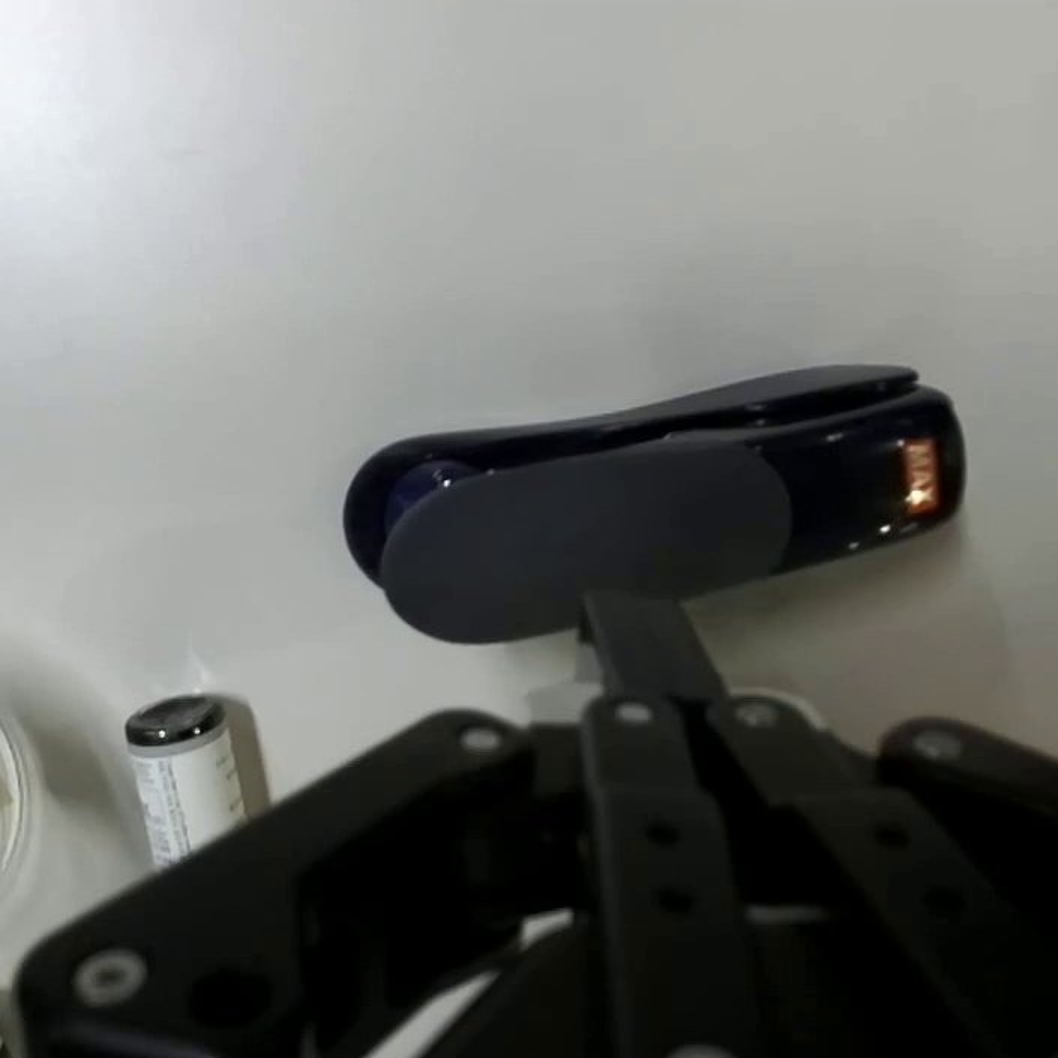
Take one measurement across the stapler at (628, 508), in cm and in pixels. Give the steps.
Physical span ≈ 13.3 cm
Edges: (355, 557), (964, 450)
Apparent span = √((964 - 355)² + (557 - 450)²) = 618 px
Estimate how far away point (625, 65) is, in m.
0.25
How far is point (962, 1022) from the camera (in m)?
0.08
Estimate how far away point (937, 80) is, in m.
0.25
